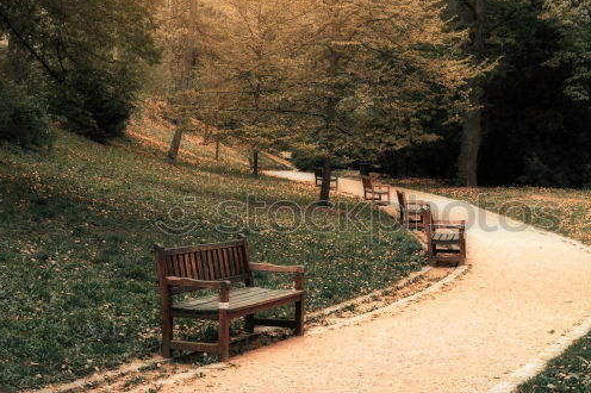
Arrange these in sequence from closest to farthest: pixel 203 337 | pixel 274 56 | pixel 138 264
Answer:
pixel 203 337
pixel 138 264
pixel 274 56

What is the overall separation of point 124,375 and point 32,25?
8953 mm

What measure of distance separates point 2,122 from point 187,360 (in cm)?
1454

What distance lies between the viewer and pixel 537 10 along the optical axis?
3458 cm

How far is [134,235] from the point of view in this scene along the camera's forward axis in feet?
41.9

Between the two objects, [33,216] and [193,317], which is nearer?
[193,317]

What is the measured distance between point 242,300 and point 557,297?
17.9ft

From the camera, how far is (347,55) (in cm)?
2025

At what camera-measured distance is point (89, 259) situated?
426 inches

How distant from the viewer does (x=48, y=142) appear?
861 inches

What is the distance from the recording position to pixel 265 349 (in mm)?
8331

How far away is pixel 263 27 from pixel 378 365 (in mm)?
14223

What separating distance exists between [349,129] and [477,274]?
8.70 meters

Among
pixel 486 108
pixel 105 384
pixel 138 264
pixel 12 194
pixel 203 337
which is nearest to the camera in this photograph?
pixel 105 384

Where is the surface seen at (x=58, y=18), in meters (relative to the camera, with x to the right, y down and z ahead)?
(-4.37, -3.30, 14.26)

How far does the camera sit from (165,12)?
1811 inches

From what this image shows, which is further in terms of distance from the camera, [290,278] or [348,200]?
[348,200]

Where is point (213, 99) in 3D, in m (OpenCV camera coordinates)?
(-2.21, -2.66, 20.69)

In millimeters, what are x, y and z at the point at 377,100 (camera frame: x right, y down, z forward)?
(2342, -2715, 20892)

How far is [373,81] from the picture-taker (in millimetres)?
20356

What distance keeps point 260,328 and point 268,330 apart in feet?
0.89

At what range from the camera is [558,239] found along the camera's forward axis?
18.2 meters

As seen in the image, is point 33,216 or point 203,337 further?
point 33,216
